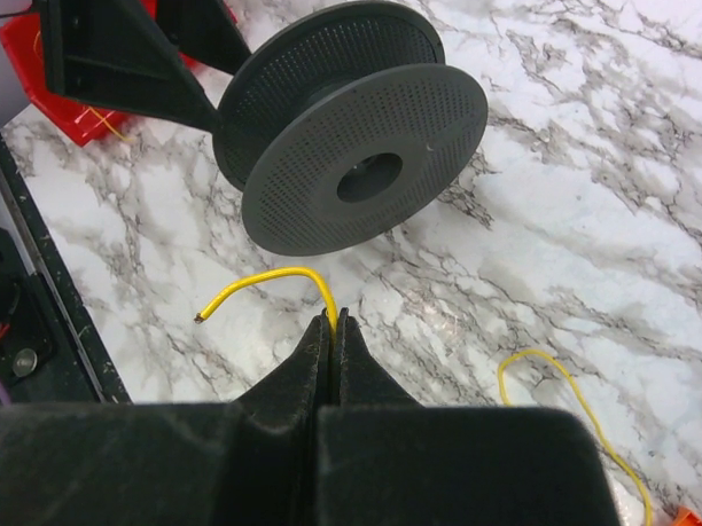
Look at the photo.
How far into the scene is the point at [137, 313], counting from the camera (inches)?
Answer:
18.9
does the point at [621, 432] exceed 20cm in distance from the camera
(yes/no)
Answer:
Yes
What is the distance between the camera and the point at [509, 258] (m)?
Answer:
0.398
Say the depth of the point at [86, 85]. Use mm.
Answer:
243
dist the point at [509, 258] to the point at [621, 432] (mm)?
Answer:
161
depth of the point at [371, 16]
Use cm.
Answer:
28.3
